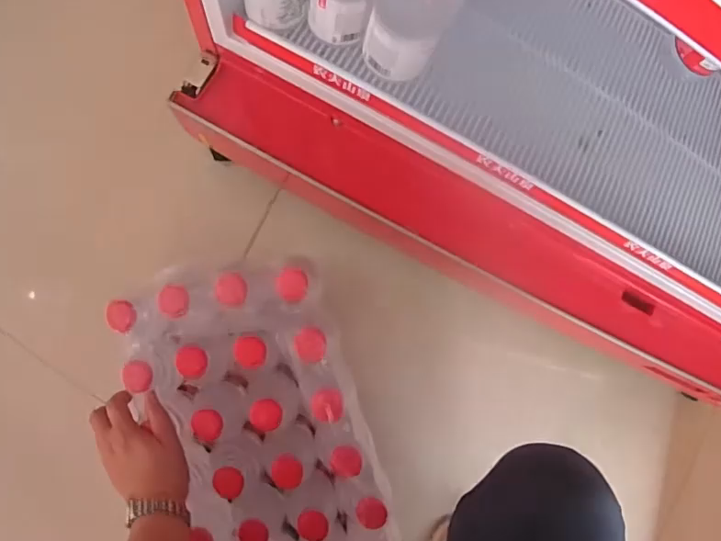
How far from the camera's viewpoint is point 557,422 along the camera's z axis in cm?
80.2

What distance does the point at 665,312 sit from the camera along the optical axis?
0.599 m

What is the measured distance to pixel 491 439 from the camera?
2.653 feet

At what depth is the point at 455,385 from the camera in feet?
2.671

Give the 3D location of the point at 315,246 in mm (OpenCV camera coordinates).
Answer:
(-66, -35, 821)

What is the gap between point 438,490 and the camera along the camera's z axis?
2.579 ft

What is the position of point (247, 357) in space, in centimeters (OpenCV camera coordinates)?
(-11.2, 8.5, 54.3)

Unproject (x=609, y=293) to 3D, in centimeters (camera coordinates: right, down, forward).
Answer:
(28.5, 2.9, 60.8)

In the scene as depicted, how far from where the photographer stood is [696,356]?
23.57 inches

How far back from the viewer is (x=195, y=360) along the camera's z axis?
0.541m

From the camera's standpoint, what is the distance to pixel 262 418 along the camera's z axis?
550mm

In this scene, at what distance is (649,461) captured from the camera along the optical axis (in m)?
0.798
